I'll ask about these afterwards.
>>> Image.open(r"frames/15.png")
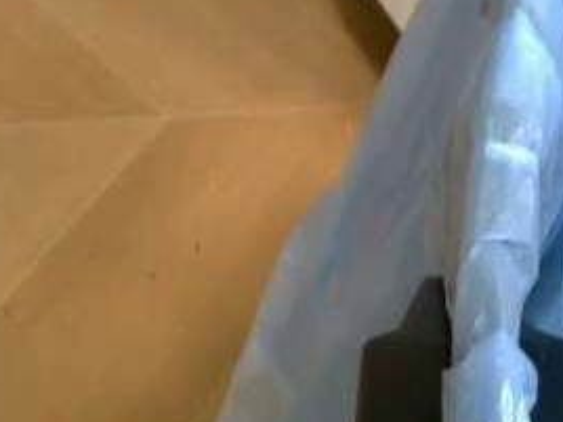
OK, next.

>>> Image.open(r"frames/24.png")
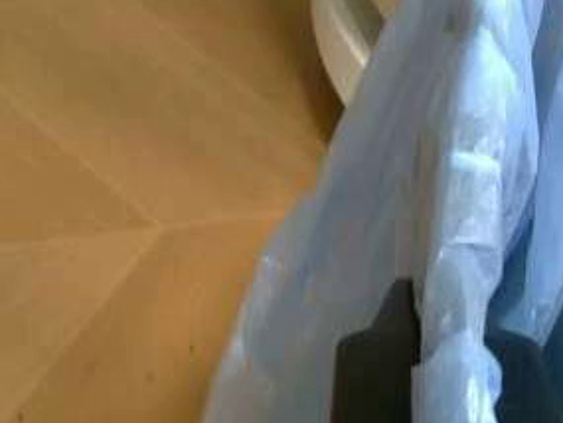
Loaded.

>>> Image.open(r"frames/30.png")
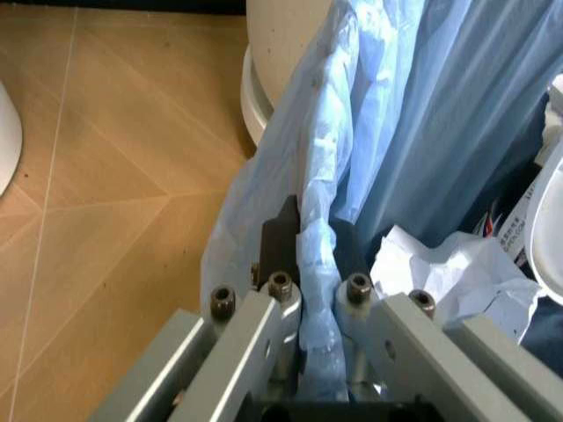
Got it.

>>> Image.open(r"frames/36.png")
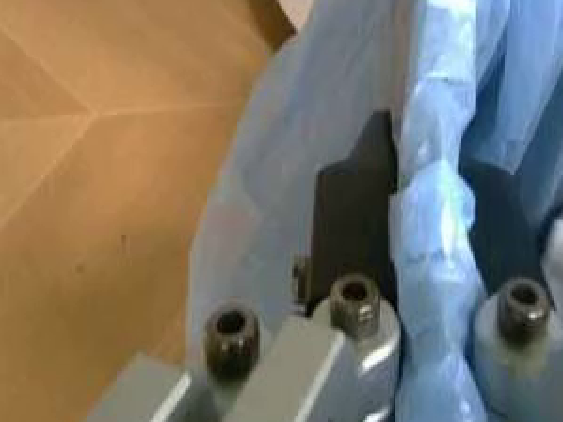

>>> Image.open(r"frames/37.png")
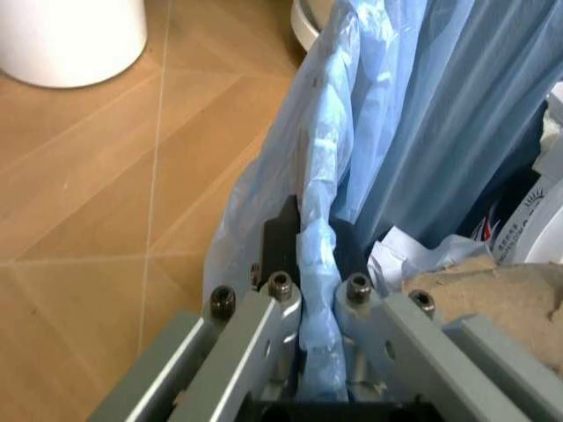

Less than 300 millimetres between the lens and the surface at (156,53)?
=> no
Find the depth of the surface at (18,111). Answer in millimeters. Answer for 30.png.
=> roughly 518 millimetres
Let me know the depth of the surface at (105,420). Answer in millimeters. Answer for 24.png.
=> roughly 459 millimetres
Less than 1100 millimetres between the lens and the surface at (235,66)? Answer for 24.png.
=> yes
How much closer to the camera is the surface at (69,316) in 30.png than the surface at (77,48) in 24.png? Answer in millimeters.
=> 239 millimetres
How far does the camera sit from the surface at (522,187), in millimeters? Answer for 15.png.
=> roughly 93 millimetres
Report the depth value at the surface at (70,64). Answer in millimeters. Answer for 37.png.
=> roughly 564 millimetres
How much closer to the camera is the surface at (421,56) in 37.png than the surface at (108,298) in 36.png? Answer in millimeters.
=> 314 millimetres
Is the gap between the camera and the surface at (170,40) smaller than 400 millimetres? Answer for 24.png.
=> no
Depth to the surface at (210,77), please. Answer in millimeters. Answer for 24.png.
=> roughly 628 millimetres
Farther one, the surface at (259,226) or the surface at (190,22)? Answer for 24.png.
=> the surface at (190,22)
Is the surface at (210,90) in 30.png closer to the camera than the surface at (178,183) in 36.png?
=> no
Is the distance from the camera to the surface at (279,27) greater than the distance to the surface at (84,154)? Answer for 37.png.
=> yes
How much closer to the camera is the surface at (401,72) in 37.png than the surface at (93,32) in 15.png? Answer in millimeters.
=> 426 millimetres
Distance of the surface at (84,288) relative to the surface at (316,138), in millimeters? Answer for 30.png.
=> roughly 441 millimetres
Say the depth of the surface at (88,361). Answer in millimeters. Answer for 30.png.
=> roughly 381 millimetres
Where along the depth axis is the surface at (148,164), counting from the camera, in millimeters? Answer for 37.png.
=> roughly 556 millimetres
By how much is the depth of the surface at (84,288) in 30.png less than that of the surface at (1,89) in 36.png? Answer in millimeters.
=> 98 millimetres
